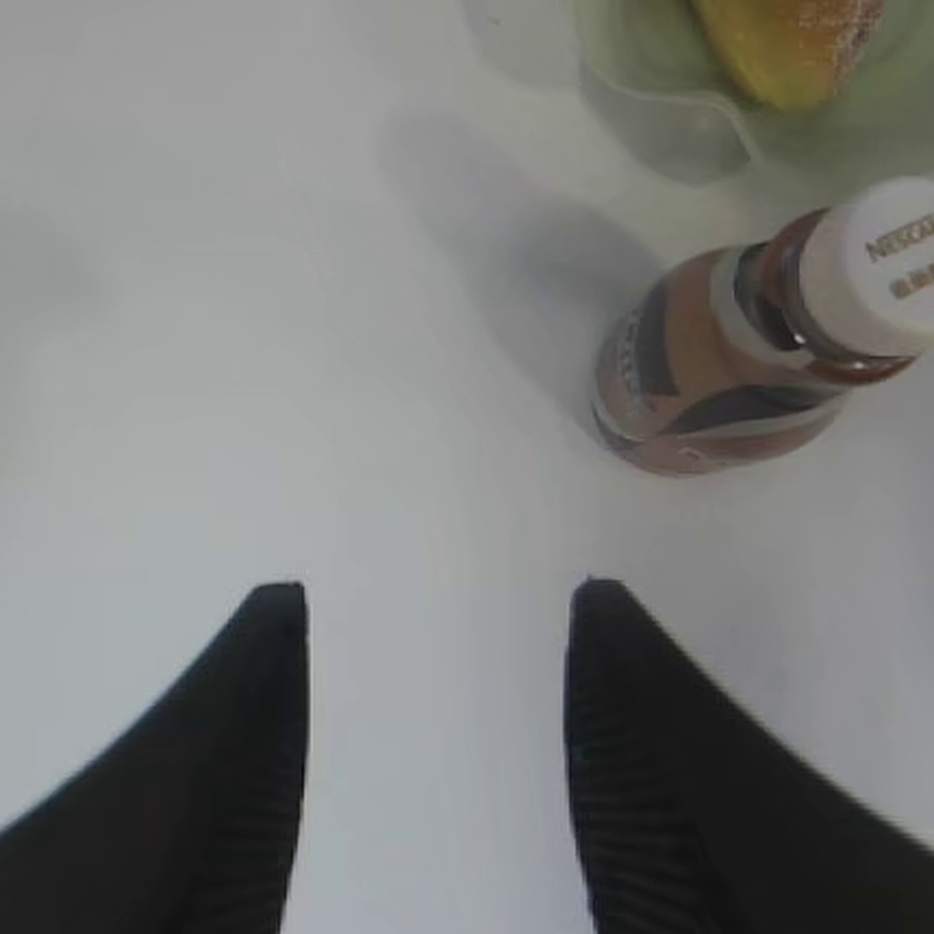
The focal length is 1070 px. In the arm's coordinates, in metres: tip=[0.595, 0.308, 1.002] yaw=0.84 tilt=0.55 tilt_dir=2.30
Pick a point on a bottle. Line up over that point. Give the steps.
Bottle: at (743, 352)
Spot straight below the gripper: (379, 600)
Offset right in the image ~ 0.077 m
Offset up in the image ~ 0.058 m
Image right, in the arm's axes = (cos(yaw), sin(yaw)) = (cos(0.84), sin(0.84)) = (0.667, 0.745)
Image up, in the arm's axes = (-sin(yaw), cos(yaw)) = (-0.745, 0.667)
Move = offset right * image right + offset up * image up = 0.077 * (0.667, 0.745) + 0.058 * (-0.745, 0.667) = (0.008, 0.096) m
Target = tip + move = (0.595, 0.308) + (0.008, 0.096) = (0.603, 0.404) m
Length of the move = sqrt(0.008**2 + 0.096**2) = 0.096 m
Lined up before the move (within 0.02 m)? 0.096 >= 0.02, so no
